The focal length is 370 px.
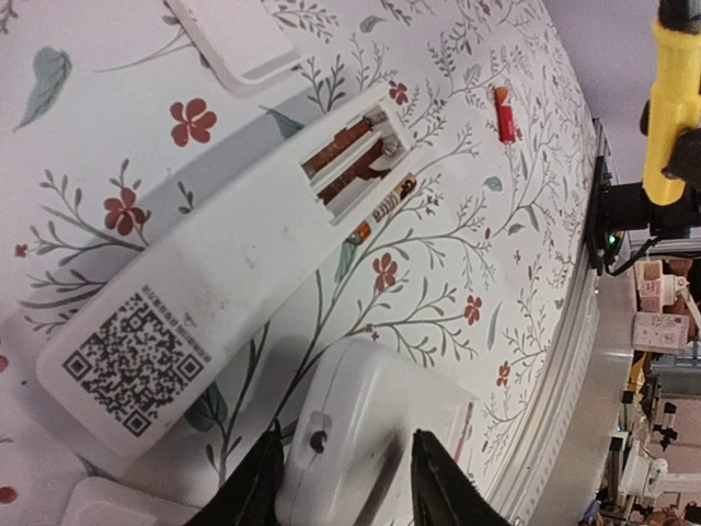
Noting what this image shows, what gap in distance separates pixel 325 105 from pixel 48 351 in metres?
0.126

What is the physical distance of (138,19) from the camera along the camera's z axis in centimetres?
9.2

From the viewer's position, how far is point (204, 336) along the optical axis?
8.6 centimetres

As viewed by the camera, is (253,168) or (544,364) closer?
(253,168)

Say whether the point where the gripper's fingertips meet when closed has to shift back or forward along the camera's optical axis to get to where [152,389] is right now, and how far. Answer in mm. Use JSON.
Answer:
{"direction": "back", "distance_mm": 17}

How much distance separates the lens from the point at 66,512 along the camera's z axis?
6.9 centimetres

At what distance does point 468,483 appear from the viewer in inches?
2.59

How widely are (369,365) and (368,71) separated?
13.2 cm

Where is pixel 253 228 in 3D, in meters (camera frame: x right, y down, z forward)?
(-0.025, -0.008, 0.096)

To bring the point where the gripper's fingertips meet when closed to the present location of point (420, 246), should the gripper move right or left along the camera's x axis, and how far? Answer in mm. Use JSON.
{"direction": "right", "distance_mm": 34}

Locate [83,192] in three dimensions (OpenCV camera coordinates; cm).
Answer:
(-7.3, -1.8, 8.5)

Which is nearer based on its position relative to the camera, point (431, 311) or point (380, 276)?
point (380, 276)

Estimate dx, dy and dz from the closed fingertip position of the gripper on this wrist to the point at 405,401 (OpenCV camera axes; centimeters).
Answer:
(1.6, -1.2, 0.4)

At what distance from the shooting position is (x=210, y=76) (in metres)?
0.110

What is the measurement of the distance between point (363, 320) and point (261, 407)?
0.175 feet

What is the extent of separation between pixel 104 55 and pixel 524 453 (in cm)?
35.0

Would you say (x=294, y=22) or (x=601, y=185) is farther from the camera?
(x=601, y=185)

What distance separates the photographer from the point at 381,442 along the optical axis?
0.288 feet

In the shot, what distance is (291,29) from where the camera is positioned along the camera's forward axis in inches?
5.17

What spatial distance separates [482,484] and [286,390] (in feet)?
0.585

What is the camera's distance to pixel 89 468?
7.9cm

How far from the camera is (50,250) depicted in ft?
0.258

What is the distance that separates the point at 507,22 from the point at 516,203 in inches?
7.39

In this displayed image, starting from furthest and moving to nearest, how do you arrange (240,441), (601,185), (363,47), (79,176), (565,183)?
(601,185) > (565,183) > (363,47) > (240,441) > (79,176)

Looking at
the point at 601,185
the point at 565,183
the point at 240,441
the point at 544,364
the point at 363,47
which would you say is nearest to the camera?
the point at 240,441

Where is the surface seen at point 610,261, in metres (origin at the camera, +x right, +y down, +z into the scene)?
(0.364, 0.005, 0.429)

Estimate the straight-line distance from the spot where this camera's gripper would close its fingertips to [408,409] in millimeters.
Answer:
20
